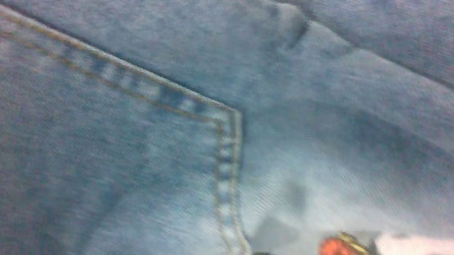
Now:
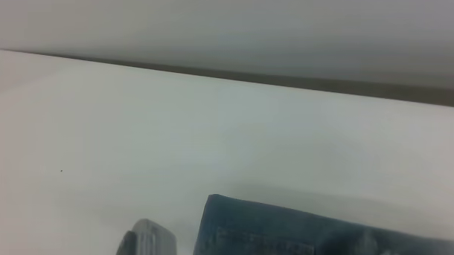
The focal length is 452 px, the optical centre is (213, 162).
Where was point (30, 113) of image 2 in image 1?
out of view
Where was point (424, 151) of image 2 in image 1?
out of view
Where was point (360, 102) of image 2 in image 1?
out of view
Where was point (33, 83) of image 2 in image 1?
out of view
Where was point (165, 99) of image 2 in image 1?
out of view
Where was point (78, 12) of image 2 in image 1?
out of view
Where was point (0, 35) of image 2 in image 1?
out of view
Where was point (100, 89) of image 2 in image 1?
out of view
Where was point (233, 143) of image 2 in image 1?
out of view
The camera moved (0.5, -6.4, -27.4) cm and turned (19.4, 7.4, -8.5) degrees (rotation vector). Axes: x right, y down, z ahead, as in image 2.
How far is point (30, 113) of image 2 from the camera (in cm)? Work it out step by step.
Match in image 1: out of view, so can't triangulate
Depth by eye ≈ 76.3 cm
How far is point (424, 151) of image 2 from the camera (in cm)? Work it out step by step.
Match in image 1: out of view, so can't triangulate
Depth by eye ≈ 41.8 cm
